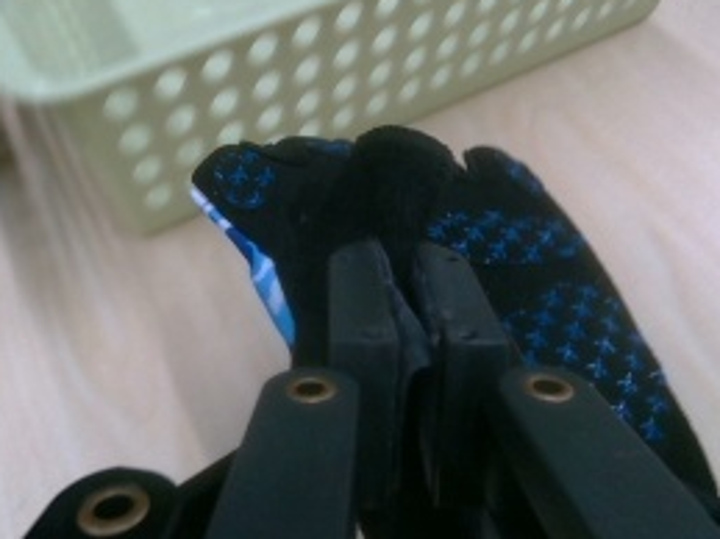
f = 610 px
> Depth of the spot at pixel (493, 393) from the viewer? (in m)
About 0.072 m
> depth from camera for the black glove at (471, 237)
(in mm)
About 122 mm
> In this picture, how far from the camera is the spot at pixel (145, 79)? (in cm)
About 16.2 cm
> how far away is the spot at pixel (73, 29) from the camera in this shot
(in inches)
About 10.9 in
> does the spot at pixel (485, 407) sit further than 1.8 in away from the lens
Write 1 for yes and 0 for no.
1
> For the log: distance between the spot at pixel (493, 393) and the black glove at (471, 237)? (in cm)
About 5.5 cm
